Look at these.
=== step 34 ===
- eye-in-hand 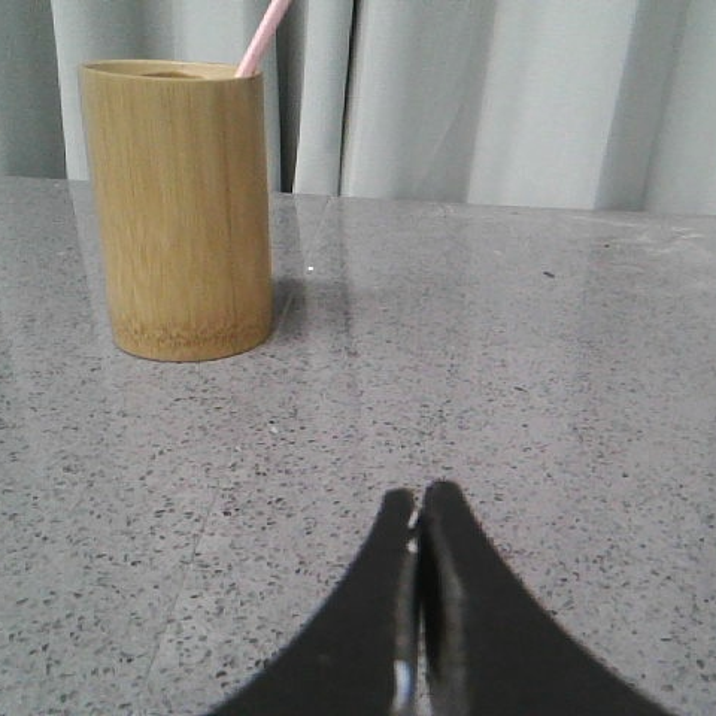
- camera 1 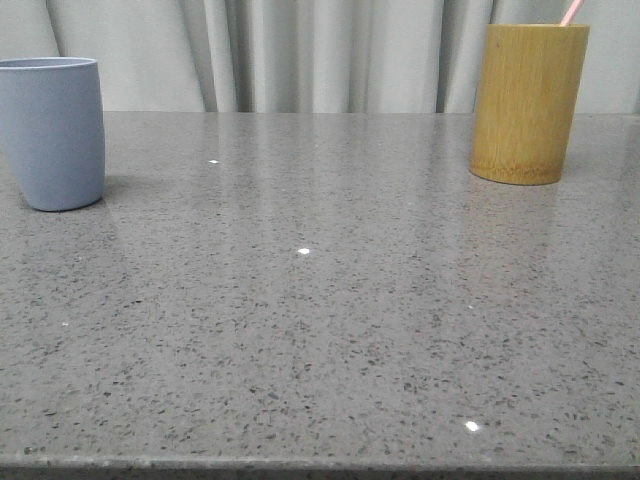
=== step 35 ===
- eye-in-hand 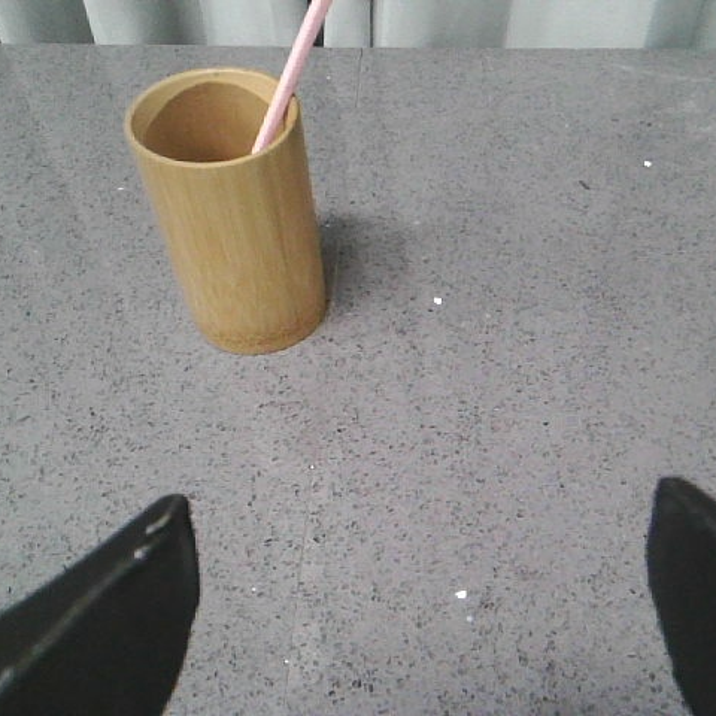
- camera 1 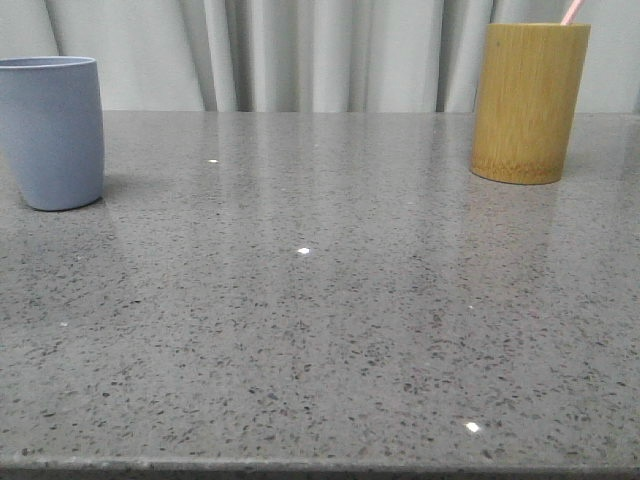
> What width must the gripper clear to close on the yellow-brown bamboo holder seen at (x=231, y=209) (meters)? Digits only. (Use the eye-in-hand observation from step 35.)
0.071
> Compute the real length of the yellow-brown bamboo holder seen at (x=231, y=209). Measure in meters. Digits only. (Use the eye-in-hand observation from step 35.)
0.144
